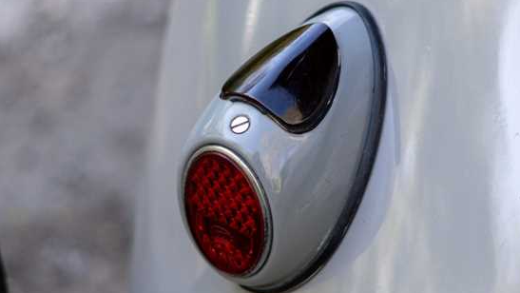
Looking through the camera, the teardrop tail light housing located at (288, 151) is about 98.2 centimetres away.
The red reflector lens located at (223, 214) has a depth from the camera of 99.7 centimetres.
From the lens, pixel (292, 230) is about 98.0 centimetres away.
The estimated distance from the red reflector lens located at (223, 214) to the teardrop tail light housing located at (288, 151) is 4.4 centimetres.
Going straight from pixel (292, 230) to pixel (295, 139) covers 4.2 centimetres.
